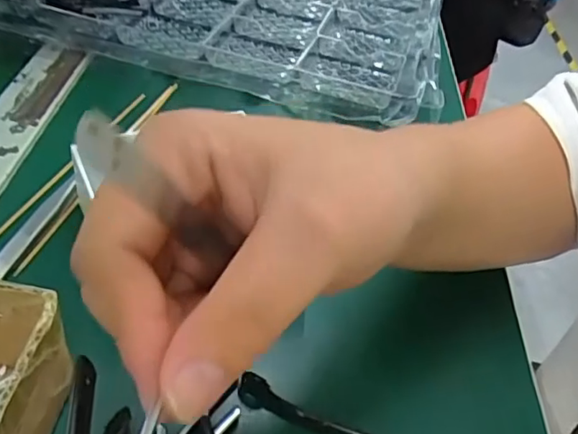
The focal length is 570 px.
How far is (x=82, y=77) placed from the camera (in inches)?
16.29

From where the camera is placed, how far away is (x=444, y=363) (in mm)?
310

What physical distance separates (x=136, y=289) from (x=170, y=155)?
0.036 metres

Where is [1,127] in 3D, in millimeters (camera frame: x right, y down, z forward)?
(-190, -59, 365)

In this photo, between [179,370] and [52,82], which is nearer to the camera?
[179,370]

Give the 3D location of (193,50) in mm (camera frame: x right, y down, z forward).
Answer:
(-71, -122, 409)

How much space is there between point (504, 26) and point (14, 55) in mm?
895

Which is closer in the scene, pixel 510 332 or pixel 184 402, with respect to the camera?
pixel 184 402

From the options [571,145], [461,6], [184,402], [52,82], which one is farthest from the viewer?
[461,6]

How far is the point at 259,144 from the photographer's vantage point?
15.2cm

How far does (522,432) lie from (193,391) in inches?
9.27

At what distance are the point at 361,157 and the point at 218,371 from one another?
0.071 meters

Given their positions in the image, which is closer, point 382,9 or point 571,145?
point 571,145

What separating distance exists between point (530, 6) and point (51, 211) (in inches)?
39.73

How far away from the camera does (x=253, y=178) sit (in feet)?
0.495

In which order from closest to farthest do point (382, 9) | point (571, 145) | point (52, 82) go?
point (571, 145) < point (52, 82) < point (382, 9)

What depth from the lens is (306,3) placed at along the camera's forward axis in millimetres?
504

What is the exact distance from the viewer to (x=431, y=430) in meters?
0.313

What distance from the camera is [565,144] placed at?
0.941ft

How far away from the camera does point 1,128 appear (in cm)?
36.5

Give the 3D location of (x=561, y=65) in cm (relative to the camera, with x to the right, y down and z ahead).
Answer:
(103.0, -57.6, 217.0)

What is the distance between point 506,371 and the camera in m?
0.303

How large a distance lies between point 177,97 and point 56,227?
0.548 ft
